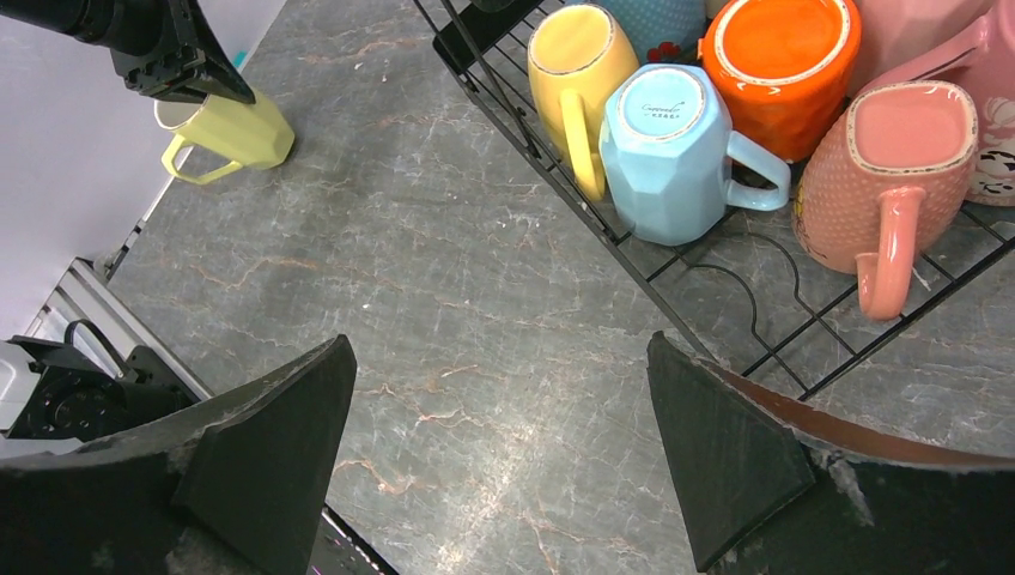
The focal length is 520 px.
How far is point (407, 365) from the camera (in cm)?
45.4
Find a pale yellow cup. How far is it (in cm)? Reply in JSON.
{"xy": [241, 131], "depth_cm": 50.6}
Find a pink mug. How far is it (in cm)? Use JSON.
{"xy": [886, 174], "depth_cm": 23.9}
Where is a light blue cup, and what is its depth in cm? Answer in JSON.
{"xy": [670, 143], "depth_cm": 27.6}
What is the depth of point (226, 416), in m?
0.088
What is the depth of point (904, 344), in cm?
32.5
